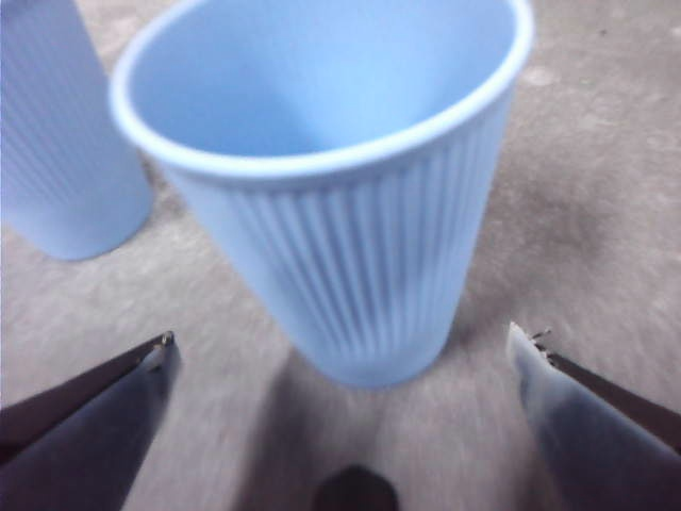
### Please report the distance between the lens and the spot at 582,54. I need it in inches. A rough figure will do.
10 inches.

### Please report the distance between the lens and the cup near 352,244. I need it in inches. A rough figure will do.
4 inches.

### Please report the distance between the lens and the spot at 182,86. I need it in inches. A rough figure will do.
4 inches.

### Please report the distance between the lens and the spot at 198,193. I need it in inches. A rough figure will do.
3 inches.

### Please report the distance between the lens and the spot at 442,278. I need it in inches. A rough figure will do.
5 inches.

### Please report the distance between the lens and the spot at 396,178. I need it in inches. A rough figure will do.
3 inches.

